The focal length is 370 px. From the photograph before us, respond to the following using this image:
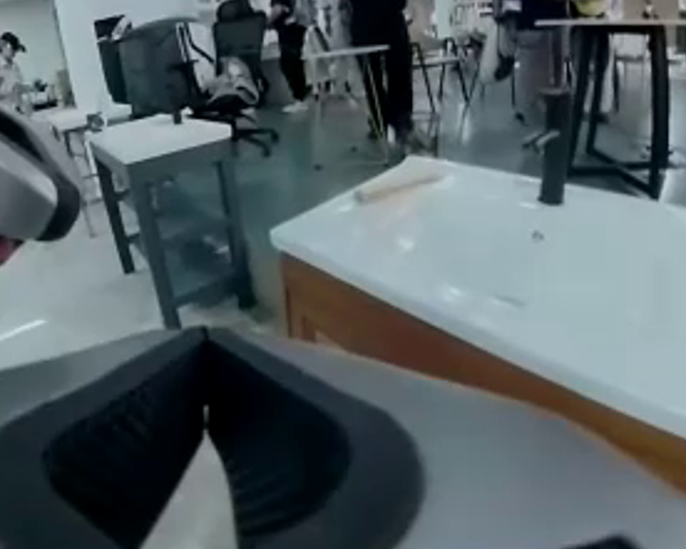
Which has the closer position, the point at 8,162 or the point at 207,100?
the point at 8,162

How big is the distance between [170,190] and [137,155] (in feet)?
1.807

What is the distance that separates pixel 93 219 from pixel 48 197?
261.3 cm

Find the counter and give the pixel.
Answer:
(657, 314)

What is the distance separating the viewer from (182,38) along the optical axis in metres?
2.075

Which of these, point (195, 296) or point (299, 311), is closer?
point (299, 311)

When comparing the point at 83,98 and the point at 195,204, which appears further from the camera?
the point at 83,98

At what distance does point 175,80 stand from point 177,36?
0.332m

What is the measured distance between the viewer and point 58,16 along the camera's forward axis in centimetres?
170.8

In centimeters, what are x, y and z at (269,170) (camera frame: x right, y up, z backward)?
(-43.9, 63.8, -227.0)

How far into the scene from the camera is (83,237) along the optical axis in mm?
2006

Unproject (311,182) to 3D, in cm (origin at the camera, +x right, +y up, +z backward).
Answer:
(-15.8, 49.6, -205.5)

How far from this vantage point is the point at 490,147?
2239 millimetres

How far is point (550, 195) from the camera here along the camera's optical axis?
23.80 inches

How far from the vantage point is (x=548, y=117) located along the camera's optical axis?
0.547 m

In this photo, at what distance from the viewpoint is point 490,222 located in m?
0.603

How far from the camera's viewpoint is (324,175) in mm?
2130

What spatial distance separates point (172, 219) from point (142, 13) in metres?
2.506
